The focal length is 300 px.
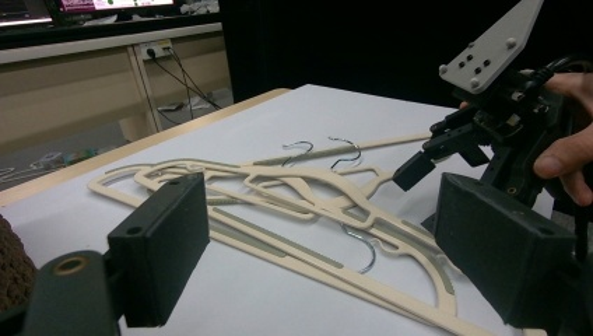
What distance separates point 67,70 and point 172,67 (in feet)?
1.53

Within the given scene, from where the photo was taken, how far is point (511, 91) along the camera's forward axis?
0.719 ft

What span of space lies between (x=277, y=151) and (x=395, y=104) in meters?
0.28

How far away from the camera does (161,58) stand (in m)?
1.57

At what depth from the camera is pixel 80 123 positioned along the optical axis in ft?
4.77

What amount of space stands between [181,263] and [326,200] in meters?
0.26

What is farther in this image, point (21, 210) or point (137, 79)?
point (137, 79)

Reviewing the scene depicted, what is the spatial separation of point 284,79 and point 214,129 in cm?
102.1

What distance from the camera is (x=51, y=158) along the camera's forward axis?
188.1 cm

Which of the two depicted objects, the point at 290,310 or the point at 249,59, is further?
the point at 249,59

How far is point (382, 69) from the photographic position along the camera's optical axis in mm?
1088

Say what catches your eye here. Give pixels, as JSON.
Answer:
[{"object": "hangers", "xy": [294, 196]}]

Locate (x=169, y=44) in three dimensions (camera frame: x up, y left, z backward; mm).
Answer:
(642, 656, -1564)

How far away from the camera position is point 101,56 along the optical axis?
4.617 ft

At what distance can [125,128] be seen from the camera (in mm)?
1933

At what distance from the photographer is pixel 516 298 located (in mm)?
69

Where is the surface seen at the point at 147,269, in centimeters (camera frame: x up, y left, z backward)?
(-2.2, 3.3, -6.6)

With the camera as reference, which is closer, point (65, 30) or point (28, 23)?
point (65, 30)
